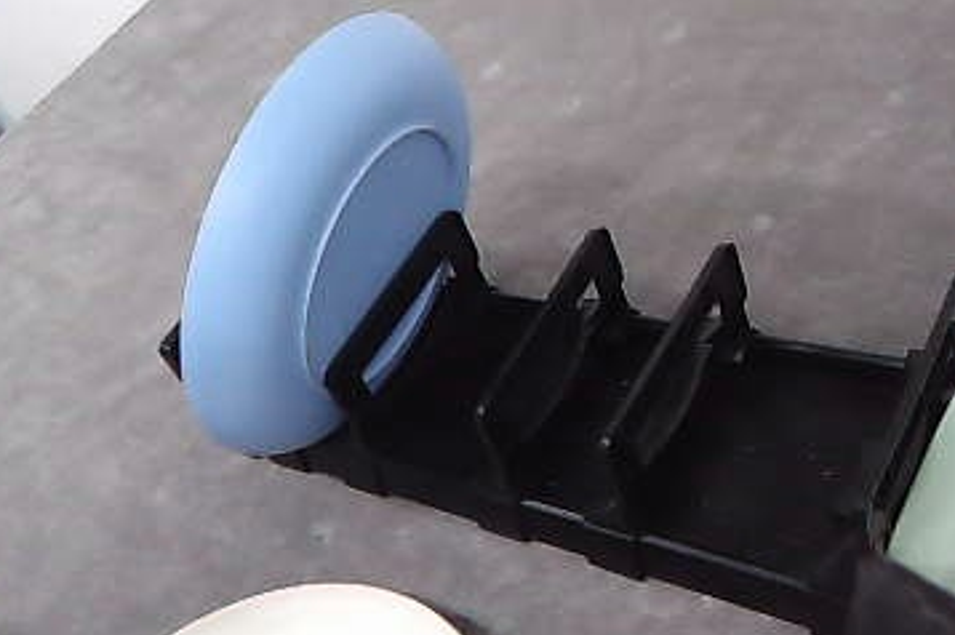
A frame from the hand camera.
1. Tell me the actual length of the blue plate located at (348, 156). Answer in meters.
0.185
2. Tell me the distance from the camera to the blue plate located at (348, 156). Answer in meters.
0.459
